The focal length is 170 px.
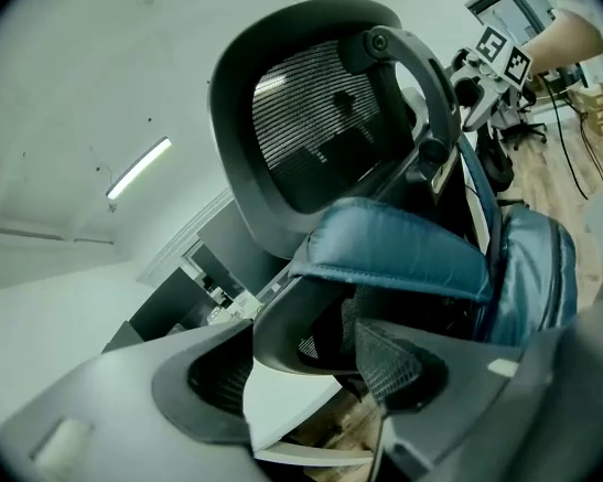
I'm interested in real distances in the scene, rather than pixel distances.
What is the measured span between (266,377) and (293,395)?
12.7 centimetres

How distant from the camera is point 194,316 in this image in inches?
31.65

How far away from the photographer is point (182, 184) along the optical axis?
8.622ft

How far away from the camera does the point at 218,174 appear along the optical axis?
2889mm

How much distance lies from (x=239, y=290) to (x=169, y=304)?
0.428m

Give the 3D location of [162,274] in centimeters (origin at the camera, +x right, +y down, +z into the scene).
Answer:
(-269.4, 63.1, 266.1)

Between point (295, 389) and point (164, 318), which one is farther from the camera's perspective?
point (164, 318)

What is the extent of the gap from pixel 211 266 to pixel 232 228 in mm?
537

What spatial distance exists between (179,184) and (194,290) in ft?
9.059

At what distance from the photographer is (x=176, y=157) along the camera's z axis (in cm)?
237.4

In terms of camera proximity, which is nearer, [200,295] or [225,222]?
[225,222]

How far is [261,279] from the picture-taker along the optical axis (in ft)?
1.845

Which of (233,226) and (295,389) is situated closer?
(295,389)

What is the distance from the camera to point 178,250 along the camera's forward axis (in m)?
2.689

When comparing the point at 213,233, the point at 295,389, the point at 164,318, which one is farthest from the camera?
the point at 164,318

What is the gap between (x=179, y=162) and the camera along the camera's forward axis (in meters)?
2.505

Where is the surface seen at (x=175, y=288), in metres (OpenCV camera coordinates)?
(-0.675, 0.252, 0.755)

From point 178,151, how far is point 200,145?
1.434 ft

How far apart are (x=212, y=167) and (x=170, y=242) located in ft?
5.241

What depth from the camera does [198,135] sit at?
7.882 feet

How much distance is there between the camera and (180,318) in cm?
74.2

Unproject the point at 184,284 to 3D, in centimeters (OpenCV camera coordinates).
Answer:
(-64.3, 23.4, 79.4)

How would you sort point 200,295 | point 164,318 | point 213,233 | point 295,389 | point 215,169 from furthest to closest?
point 215,169 → point 200,295 → point 164,318 → point 213,233 → point 295,389
